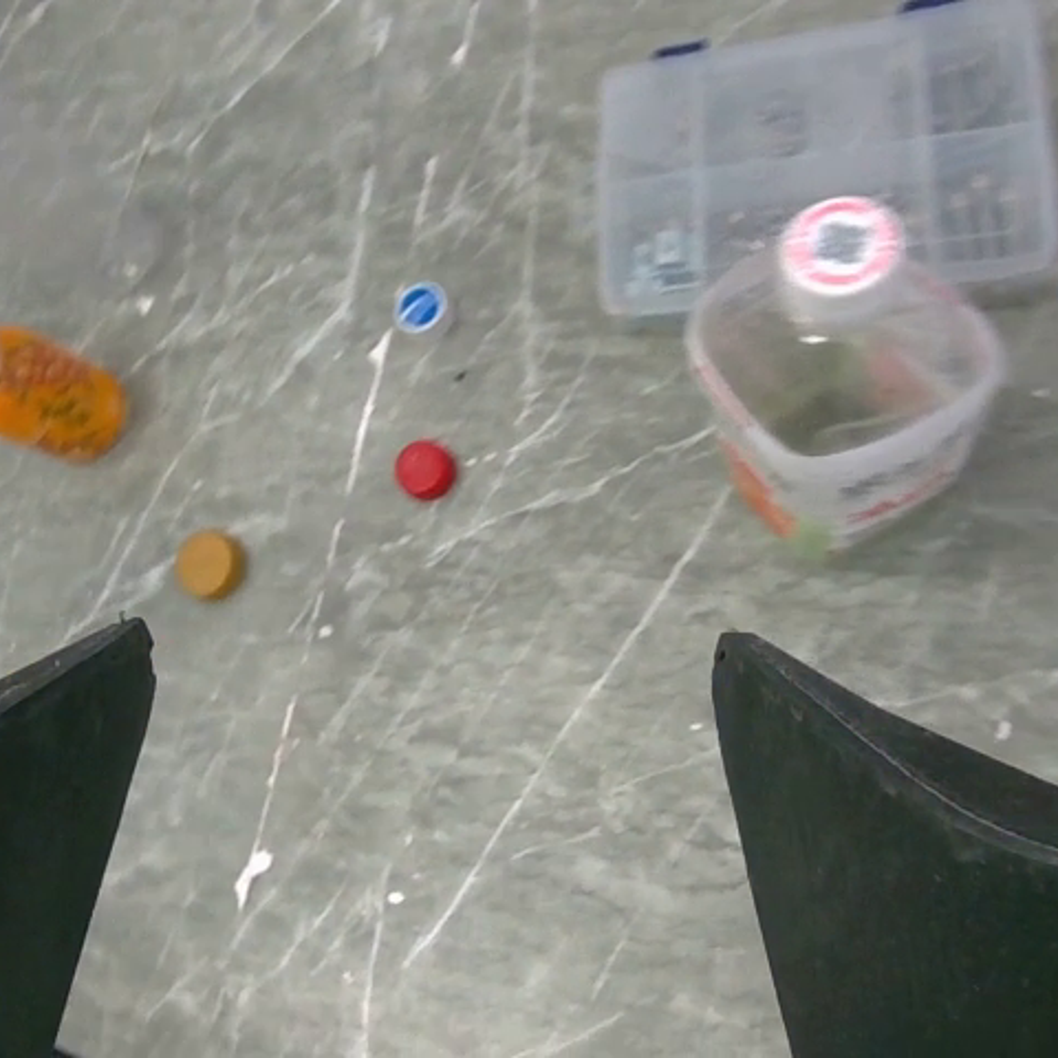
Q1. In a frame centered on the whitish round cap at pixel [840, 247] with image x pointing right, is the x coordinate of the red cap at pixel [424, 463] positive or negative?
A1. negative

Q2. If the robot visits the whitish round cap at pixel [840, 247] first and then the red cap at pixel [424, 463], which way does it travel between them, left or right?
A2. left

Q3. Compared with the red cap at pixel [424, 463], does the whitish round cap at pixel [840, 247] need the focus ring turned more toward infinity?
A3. no

